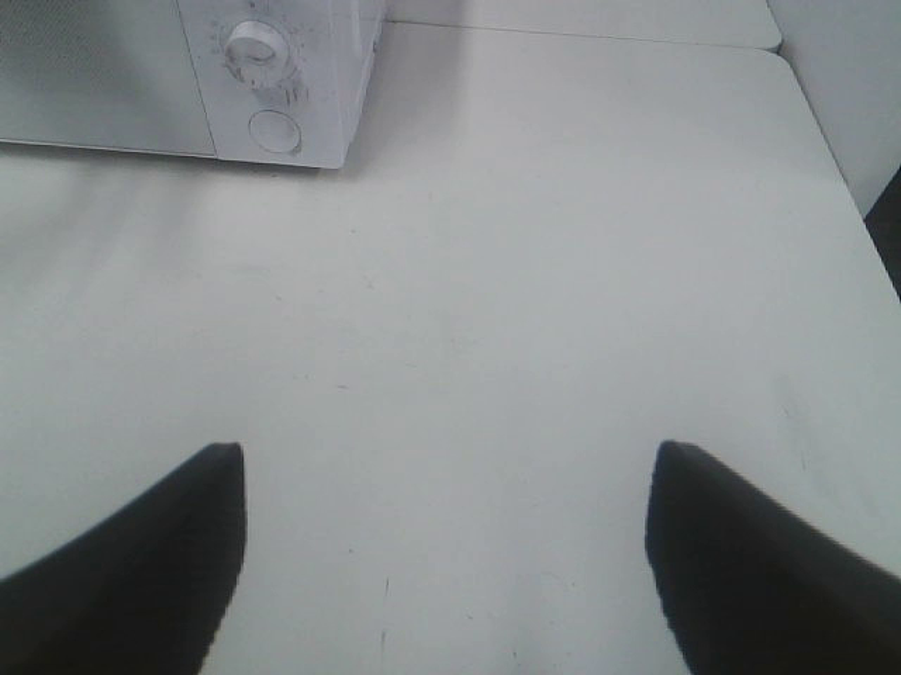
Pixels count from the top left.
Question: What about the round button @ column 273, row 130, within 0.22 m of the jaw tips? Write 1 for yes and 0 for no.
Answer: 0

